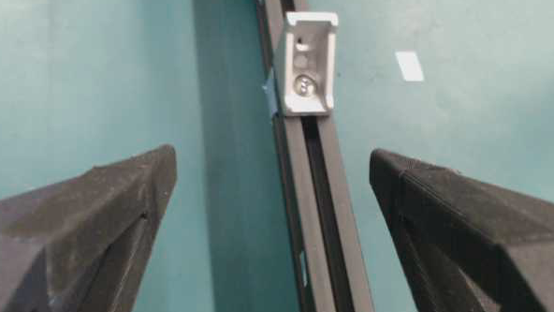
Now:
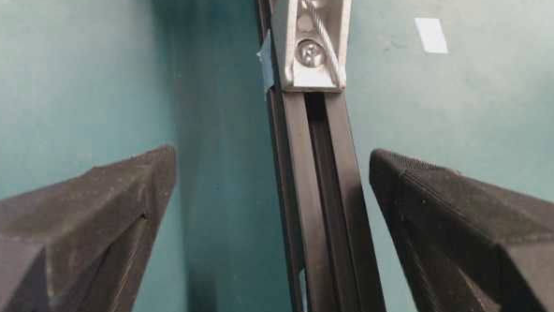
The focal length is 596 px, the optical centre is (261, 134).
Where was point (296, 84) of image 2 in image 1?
[294, 110]
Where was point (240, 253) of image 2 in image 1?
[254, 248]
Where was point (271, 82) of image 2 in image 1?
[275, 109]
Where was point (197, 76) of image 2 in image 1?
[215, 107]
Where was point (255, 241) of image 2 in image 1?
[266, 238]
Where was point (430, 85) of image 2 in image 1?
[409, 108]
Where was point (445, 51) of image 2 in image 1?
[422, 79]
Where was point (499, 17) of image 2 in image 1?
[468, 49]
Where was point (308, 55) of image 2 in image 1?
[303, 87]
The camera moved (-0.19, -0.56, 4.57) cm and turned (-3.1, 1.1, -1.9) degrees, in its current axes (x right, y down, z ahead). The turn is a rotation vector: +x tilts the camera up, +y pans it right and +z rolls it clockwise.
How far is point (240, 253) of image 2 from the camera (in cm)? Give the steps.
Same point in image 1: (254, 248)
Lens distortion: small
Without the rotation = (254, 248) rotated by (3.1, -1.1, 1.9) degrees = (239, 214)
Disparity in y = 214 - 253 = -39 px
Pixels from centre = 214 - 134 = 80 px
Depth = (focal length * move down - pixels from centre * move ahead) / disparity = (596 * (-0.56) - 80 * 4.57) / (-39) = (-333.76 - 365.6) / (-39) = -699.36 / (-39) = 17.9 cm
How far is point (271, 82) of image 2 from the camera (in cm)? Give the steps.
Same point in image 1: (275, 109)
Lens distortion: small
Without the rotation = (275, 109) rotated by (3.1, -1.1, 1.9) degrees = (265, 77)
Disparity in x = 265 - 271 = -6 px, too small to triangulate
Estimated depth: about 18.7 cm
